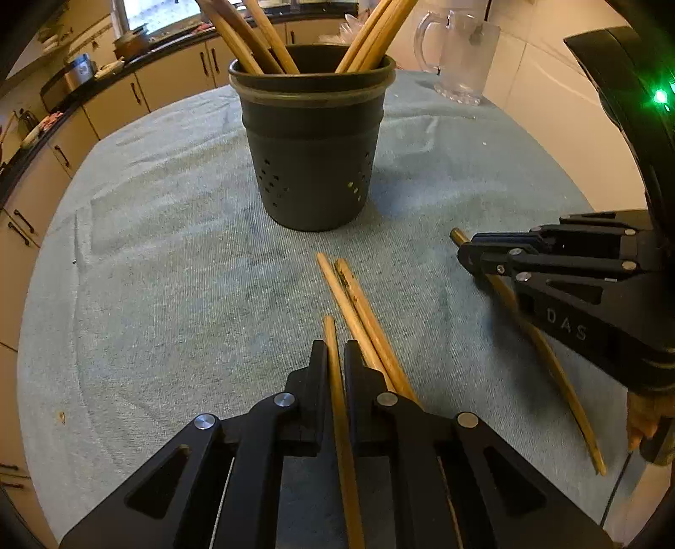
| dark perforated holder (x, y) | (314,169) |
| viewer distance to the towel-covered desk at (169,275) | 14.5 cm. |
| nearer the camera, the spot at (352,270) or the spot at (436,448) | The spot at (436,448). |
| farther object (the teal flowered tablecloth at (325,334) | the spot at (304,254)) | Not in view. |
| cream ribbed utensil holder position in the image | Not in view. |
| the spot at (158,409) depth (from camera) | 10.7 cm. |
